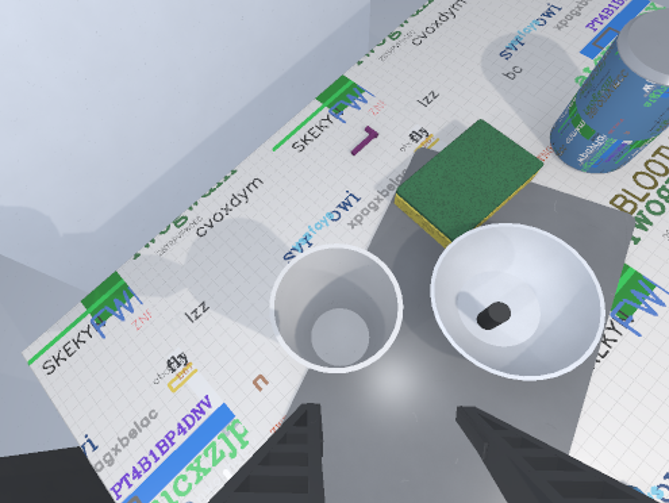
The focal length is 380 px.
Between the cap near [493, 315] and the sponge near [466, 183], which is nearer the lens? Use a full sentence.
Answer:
Comparing how far the sponge near [466, 183] and the cap near [493, 315] are from the camera, the nearer is the cap.
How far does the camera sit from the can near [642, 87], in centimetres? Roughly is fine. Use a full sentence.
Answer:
The range from the camera to the can near [642, 87] is 30 centimetres.
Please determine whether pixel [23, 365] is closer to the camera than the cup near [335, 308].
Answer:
no
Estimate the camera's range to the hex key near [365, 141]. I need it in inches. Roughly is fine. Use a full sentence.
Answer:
Looking through the camera, the hex key near [365, 141] is about 16 inches away.
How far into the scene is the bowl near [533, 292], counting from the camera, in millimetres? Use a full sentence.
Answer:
In camera coordinates, the bowl near [533, 292] has a depth of 335 millimetres.
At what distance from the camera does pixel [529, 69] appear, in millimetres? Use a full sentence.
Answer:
From the viewpoint of this photo, pixel [529, 69] is 438 millimetres away.
